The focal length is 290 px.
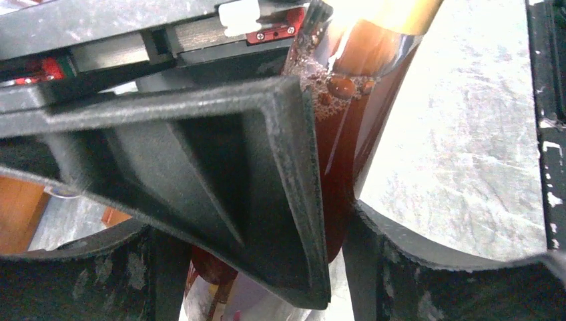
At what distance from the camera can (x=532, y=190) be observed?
209 mm

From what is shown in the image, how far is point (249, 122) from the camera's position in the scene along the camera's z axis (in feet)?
0.204

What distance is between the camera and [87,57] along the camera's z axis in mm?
78

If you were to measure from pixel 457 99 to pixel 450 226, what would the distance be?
0.111 meters

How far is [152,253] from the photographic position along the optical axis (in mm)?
92

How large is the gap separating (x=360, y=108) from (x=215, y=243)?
2.32 inches

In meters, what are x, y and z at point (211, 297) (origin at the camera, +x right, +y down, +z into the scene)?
(-0.030, 0.058, 0.123)

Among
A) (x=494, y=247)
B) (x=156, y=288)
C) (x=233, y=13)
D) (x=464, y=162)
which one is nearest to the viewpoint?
(x=233, y=13)

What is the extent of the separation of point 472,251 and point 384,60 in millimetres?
197

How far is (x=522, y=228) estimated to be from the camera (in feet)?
0.670

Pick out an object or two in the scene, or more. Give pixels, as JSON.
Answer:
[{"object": "glass", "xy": [354, 134]}]

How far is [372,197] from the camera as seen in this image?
9.94 inches

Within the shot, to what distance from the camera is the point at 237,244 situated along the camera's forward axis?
85 mm

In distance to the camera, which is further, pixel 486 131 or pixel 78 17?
pixel 486 131

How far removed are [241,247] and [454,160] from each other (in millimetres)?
218

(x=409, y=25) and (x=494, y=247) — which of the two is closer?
(x=409, y=25)

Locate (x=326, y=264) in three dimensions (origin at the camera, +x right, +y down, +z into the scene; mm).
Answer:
(13, 30, 84)

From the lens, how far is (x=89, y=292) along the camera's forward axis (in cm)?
6.3
